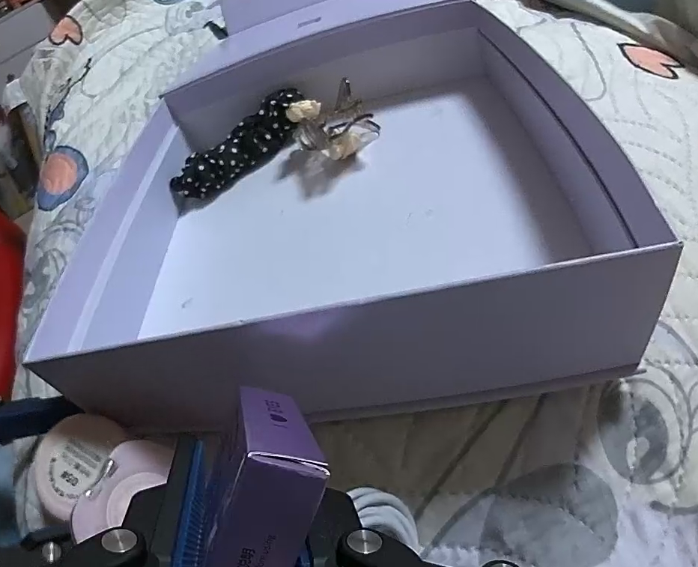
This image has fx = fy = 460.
What is the distance between the camera and the spot at column 310, row 59, in cm? Roughly is fine. Answer: 27 cm.
Do you think the spot at column 19, row 416 or the spot at column 85, row 566 is closer to the camera? Answer: The spot at column 85, row 566.
I need to know if the spot at column 302, row 238 is closer than 40 cm to the camera. Answer yes or no. Answer: Yes.
What distance separates the spot at column 576, row 141 from the camera, in cm? Roughly is fine. Answer: 16 cm.
